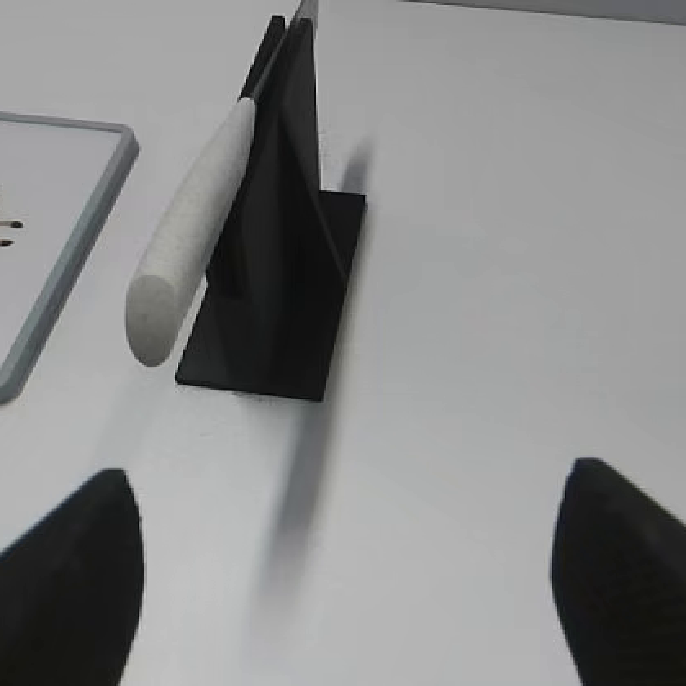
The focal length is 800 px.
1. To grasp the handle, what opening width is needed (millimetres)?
21 millimeters.
